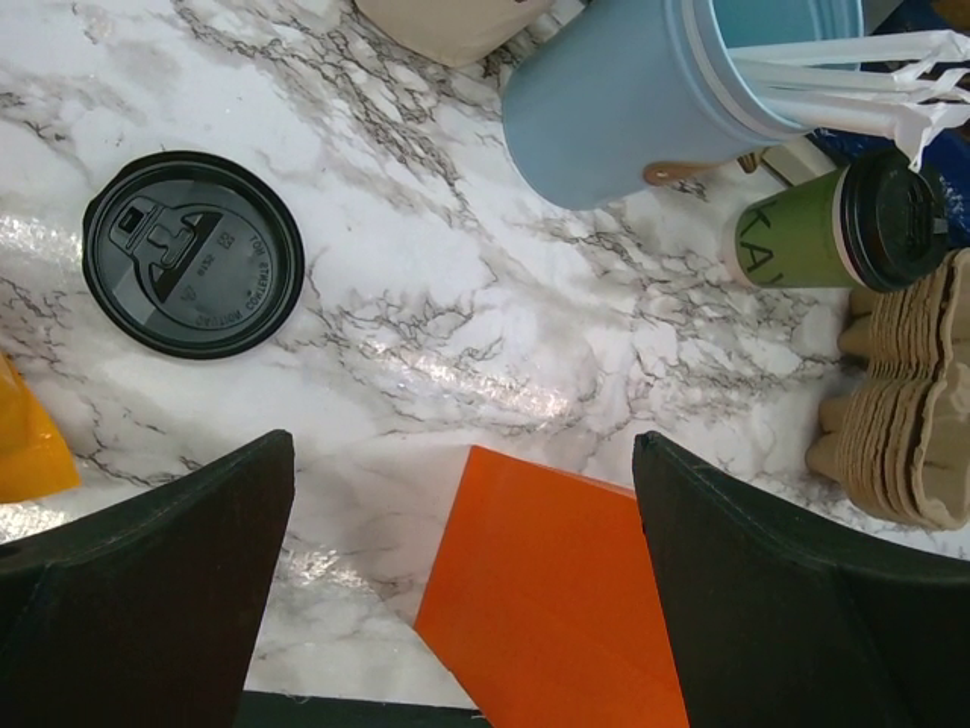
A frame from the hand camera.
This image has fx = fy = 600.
**Should you shift left or right to be lined up with the yellow snack packet?**
left

**Give the lateral move that would center the gripper on the black lid @ 193,249. (Unit: cm)**
left 13.2

**How far should I advance the hand so its fingertips are level with the black lid @ 193,249 in cm? Number only.**
13.9

**How far ahead of the fingertips is the yellow snack packet, measured along the gripper's pointing direction in cm? Number only.**
4.1

